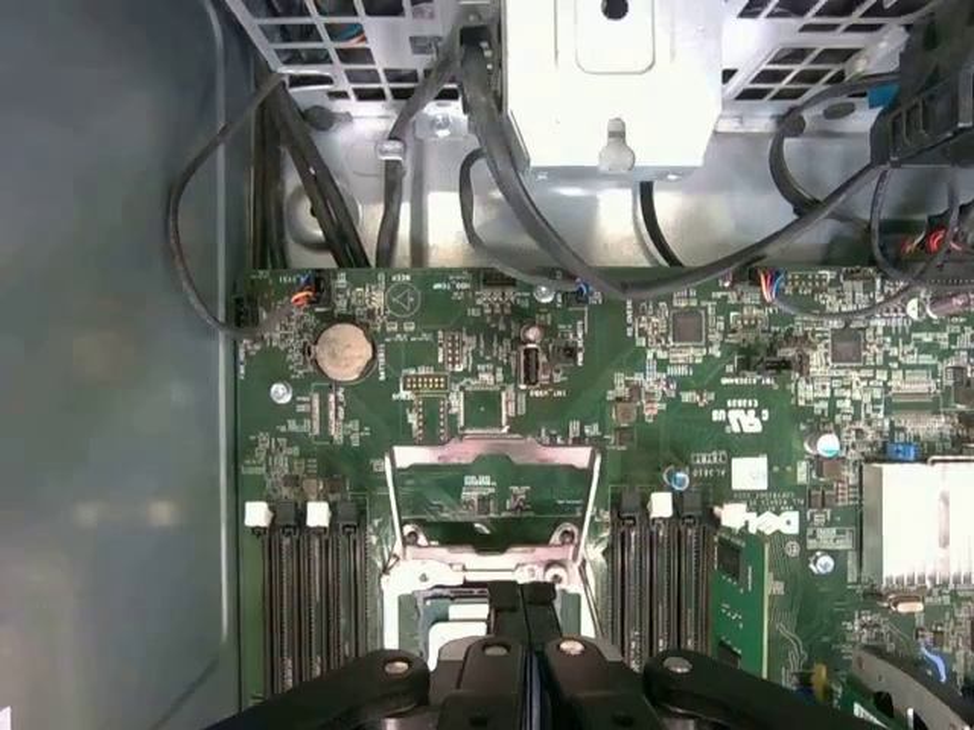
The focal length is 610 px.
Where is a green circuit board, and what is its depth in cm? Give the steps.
Location: (722, 391)
Edge pixels: (240, 485), (861, 482)
Size in the image = √((861 - 240)² + (485 - 482)²) = 621 px
True size ≈ 22.5 cm
Depth = focal length × true size / size in the image = 610 × 22.5 / 621 = 22.1 cm
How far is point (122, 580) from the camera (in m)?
0.15
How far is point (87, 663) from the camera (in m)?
0.14
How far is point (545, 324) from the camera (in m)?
0.22
